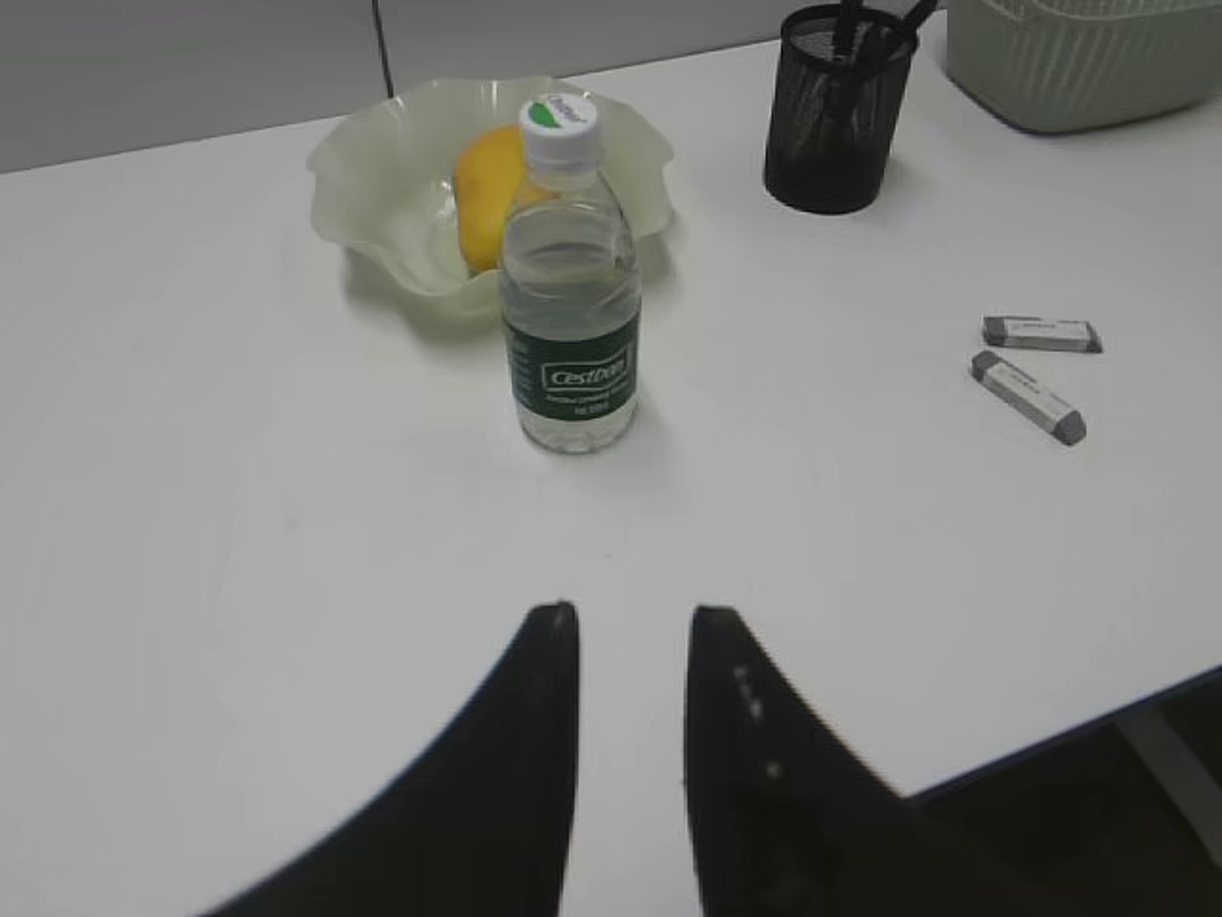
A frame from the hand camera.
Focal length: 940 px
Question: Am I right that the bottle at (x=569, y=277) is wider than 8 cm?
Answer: No

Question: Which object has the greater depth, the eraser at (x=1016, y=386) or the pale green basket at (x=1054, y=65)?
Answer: The pale green basket, I'd say.

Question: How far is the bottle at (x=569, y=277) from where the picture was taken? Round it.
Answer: Estimated at 39 cm.

